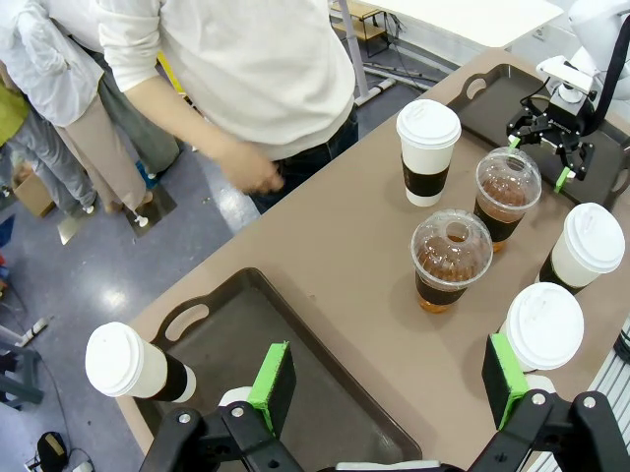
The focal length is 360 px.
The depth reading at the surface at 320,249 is 57 centimeters.
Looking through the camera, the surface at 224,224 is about 178 centimeters away.
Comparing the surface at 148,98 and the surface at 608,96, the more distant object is the surface at 148,98.
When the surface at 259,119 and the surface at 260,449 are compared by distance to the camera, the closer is the surface at 260,449.
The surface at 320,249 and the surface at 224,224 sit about 129 centimeters from each other.
